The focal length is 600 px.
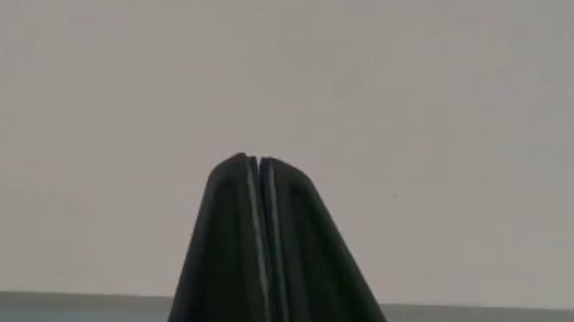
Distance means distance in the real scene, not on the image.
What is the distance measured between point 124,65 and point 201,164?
10.4 centimetres

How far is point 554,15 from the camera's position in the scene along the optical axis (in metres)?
0.524

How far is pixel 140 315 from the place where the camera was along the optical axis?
315mm

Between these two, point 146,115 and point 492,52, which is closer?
point 146,115

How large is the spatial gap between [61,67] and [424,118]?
244mm

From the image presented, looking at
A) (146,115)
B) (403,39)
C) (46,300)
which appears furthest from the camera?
(403,39)

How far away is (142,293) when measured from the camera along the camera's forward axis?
29.8 cm

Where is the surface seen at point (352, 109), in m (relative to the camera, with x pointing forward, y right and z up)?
(0.410, 0.042, 0.033)

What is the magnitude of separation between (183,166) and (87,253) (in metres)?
0.079

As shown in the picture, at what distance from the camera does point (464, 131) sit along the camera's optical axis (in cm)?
41.1

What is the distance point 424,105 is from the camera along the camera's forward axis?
1.391 ft

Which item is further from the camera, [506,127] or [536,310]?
[506,127]

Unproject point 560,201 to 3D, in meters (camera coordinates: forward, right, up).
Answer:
(0.382, 0.161, -0.025)

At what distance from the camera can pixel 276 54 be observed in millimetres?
440

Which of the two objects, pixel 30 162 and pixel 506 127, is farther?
pixel 506 127

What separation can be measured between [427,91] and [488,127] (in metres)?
0.047

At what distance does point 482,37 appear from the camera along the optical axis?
0.490m

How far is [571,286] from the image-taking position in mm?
342

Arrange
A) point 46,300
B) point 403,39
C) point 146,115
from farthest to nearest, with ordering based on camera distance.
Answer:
point 403,39
point 146,115
point 46,300

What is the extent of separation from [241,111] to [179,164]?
0.063m

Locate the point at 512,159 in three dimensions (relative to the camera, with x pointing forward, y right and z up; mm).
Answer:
(399, 140, 0)

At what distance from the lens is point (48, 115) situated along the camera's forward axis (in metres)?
0.363

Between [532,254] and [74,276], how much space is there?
0.250 m
